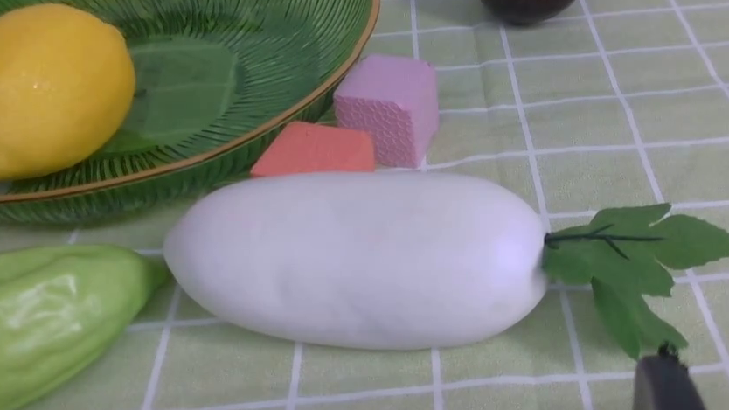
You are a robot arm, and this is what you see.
Prompt: Depth estimate for the spot at pixel 459,123, please.
Response: 14.3 inches

Prompt: If I'm looking through this camera, how far away is the spot at pixel 459,258?
Response: 9.5 inches

Prompt: Between the spot at pixel 496,196 and the spot at pixel 74,68, which is nearer the lens?
Response: The spot at pixel 496,196

